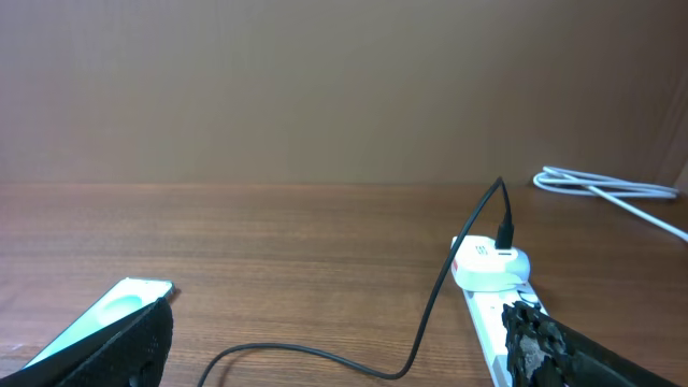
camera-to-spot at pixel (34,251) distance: 46.2 centimetres
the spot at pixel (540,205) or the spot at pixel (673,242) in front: the spot at pixel (673,242)
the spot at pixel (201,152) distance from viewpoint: 63.4 centimetres
